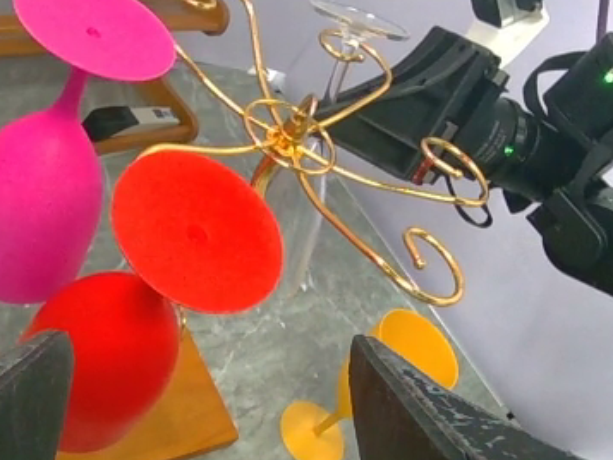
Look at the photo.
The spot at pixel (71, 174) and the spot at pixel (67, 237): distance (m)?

Approx. 0.037 m

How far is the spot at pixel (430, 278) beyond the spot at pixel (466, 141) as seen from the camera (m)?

Approx. 0.508 m

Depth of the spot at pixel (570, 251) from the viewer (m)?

Approx. 0.486 m

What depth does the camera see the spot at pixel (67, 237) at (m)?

Approx. 0.352 m

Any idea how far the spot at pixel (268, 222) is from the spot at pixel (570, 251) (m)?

Approx. 0.281 m

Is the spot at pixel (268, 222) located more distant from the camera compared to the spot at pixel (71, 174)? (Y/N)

N

